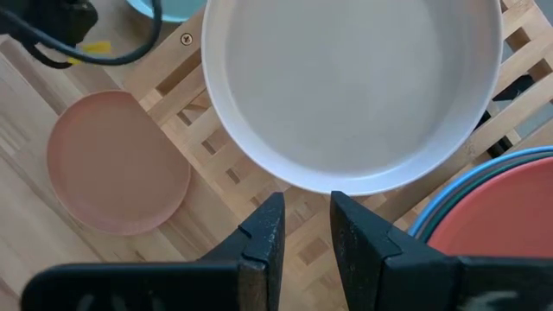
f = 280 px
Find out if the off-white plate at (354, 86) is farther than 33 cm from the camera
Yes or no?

No

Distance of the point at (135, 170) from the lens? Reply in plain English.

The range from the camera to the point at (135, 170) is 37.7 cm.

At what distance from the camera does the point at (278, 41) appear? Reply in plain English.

The picture puts the point at (278, 41) at a depth of 19.4 cm.

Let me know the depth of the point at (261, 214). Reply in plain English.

Seen from the camera, the point at (261, 214) lies at a depth of 8.2 cm.

